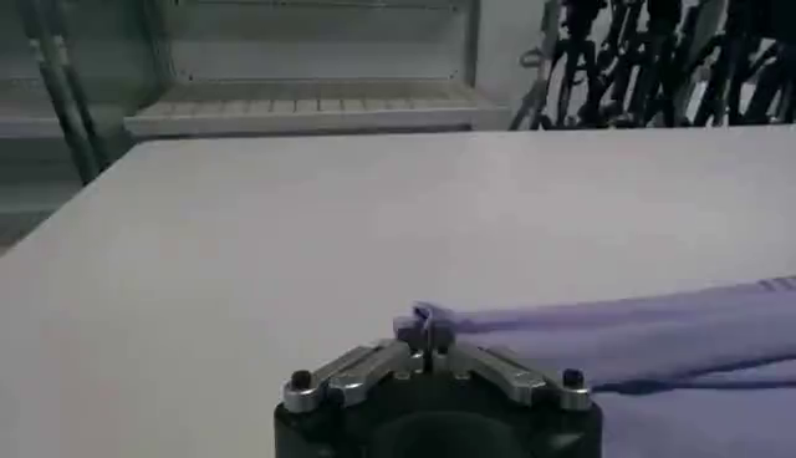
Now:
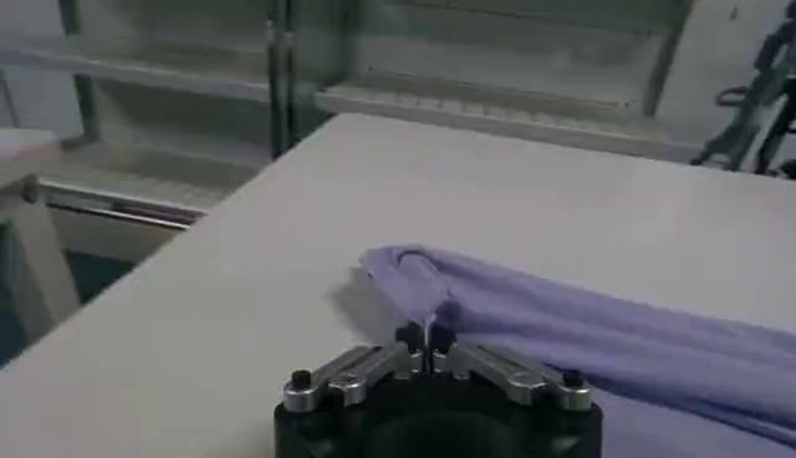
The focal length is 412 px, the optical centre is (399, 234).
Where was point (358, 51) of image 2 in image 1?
[170, 61]
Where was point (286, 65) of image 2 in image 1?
[70, 89]
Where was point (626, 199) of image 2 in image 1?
[432, 180]
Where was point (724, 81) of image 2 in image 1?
[522, 44]
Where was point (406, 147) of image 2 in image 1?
[213, 170]
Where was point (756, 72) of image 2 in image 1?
[543, 35]
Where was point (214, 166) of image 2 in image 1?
[24, 217]
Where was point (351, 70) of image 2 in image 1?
[168, 82]
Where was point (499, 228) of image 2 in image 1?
[305, 241]
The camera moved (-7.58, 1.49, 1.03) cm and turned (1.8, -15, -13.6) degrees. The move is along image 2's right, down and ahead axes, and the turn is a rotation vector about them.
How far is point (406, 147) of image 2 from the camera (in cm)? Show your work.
Same point in image 1: (213, 170)
Lens distortion: small
Corrected for the turn = (213, 170) rotated by (-1.8, 15, 13.6) degrees = (348, 161)
Shift in x = 348 − 406 = -58 px
Pixels from centre = 348 − 399 = -51 px
Depth = (focal length × move right − pixels from centre × move ahead) / shift = (412 × (-7.58) − (-51) × 1.03) / (-58) = (-3122.96 − (-52.53)) / (-58) = -3070.43 / (-58) = 52.9 cm
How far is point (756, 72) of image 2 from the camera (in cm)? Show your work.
Same point in image 1: (543, 35)
Lens distortion: small
Corrected for the turn = (543, 35) rotated by (-1.8, 15, 13.6) degrees = (726, 80)
Shift in x = 726 − 756 = -30 px
Pixels from centre = 726 − 399 = 327 px
Depth = (focal length × move right − pixels from centre × move ahead) / shift = (412 × (-7.58) − 327 × 1.03) / (-30) = (-3122.96 − 336.81) / (-30) = -3459.77 / (-30) = 115.3 cm
